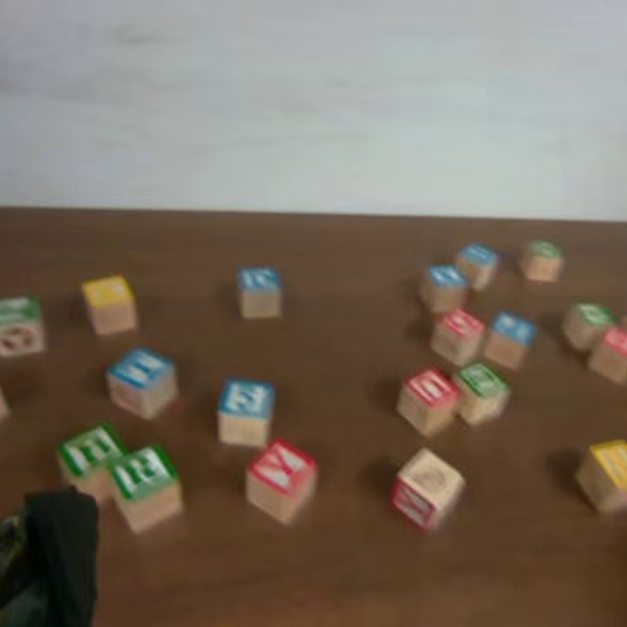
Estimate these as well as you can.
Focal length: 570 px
Q1. Compared with 3.6 inches, is the leaf-picture cube seen at (143, 375) wider? (yes/no)
A1. no

Q2. Moving the green-faced cube seen at (16, 330) toward the leaf-picture cube seen at (143, 375): is that a move to the left or to the right in this view?
A2. right

